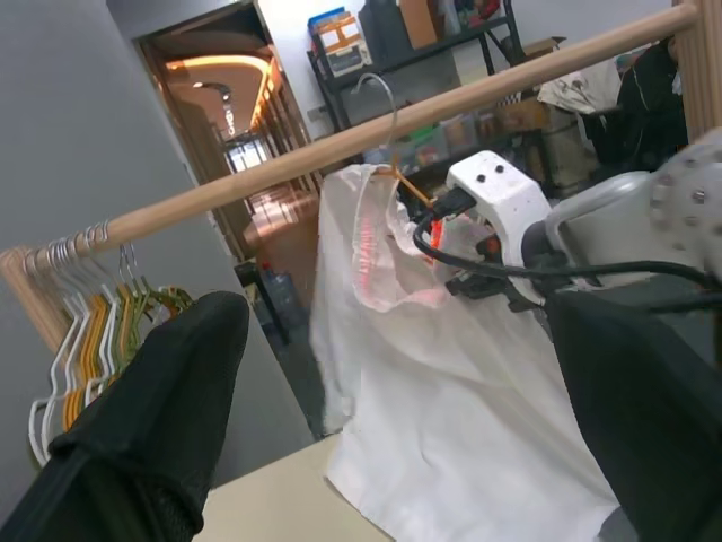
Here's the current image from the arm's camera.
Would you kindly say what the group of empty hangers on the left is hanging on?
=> The empty hangers are hanging on the wooden rail.
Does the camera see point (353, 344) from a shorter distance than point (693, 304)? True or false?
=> False.
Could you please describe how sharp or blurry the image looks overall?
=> Slightly soft and hazy
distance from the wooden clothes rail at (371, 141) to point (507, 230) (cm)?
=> About 21.0cm.
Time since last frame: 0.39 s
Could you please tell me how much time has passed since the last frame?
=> 0.39 s
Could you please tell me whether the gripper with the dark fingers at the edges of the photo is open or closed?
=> The gripper is open, with its two dark fingers well apart.
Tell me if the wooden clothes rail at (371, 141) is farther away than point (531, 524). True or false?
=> True.
